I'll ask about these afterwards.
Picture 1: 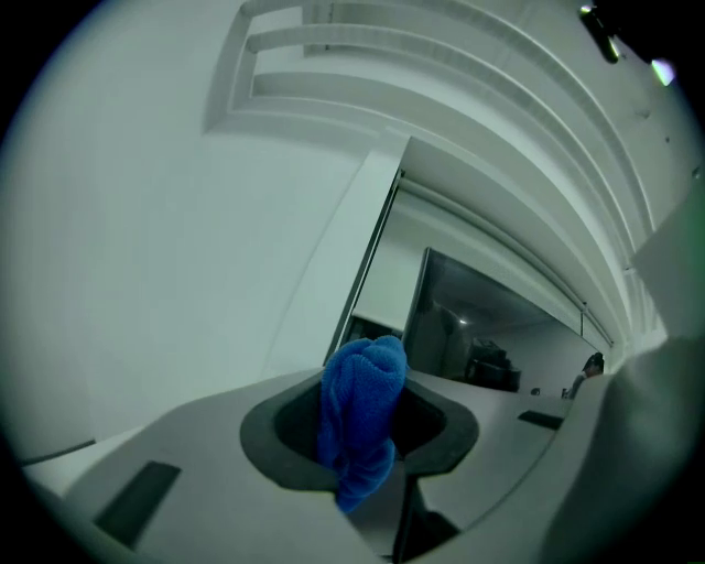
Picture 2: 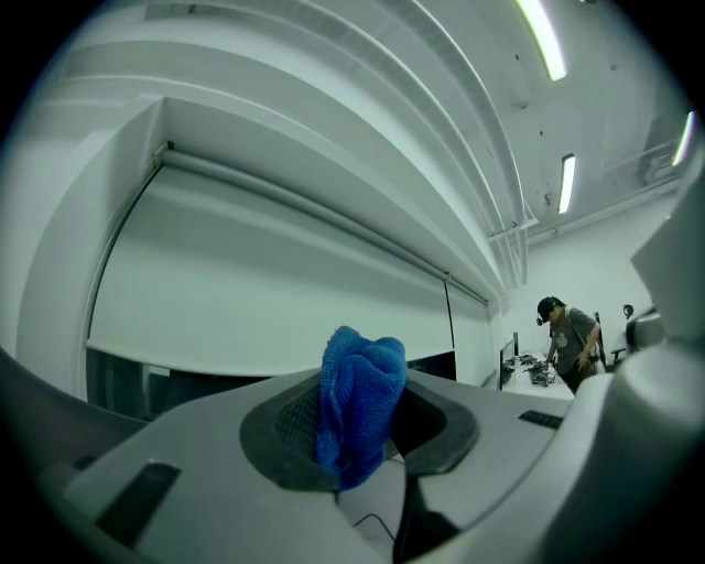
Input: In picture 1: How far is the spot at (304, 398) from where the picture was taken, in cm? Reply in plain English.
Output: The spot at (304, 398) appears at a camera distance of 7.3 cm.
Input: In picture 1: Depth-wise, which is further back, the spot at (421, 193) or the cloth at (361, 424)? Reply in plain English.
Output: From the camera's viewpoint, the farther of the spot at (421, 193) and the cloth at (361, 424) is the spot at (421, 193).
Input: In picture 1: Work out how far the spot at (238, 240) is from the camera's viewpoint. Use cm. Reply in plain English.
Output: The depth of the spot at (238, 240) is 33.2 cm.
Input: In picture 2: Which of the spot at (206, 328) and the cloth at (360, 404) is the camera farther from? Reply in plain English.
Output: Between the spot at (206, 328) and the cloth at (360, 404), the one lying at greater depth is the spot at (206, 328).
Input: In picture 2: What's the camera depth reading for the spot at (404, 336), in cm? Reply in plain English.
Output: The spot at (404, 336) lies at roughly 78.2 cm from the camera.
